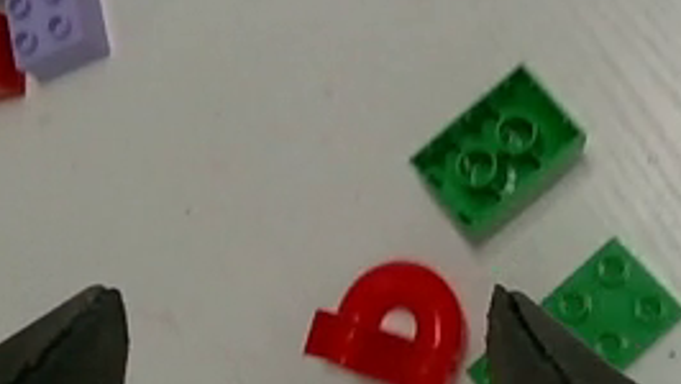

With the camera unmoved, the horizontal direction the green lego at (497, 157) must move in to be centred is left.
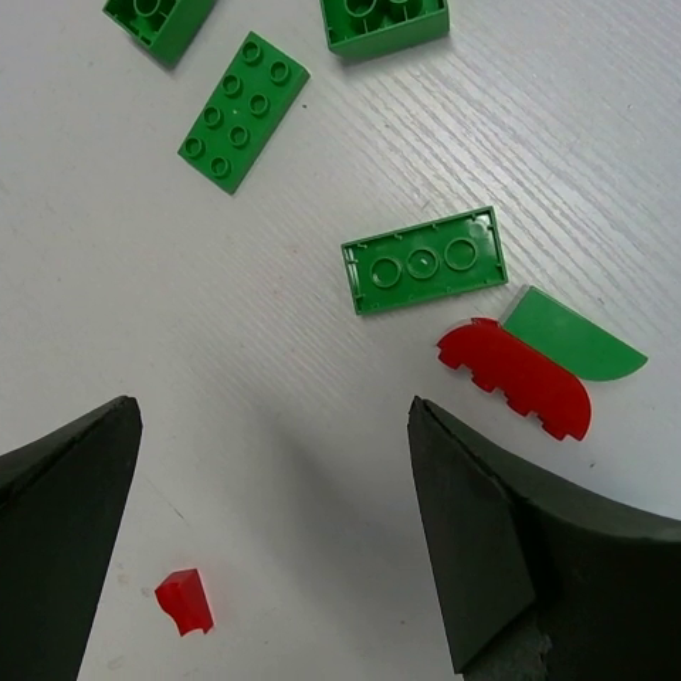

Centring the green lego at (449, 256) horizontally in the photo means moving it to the left.
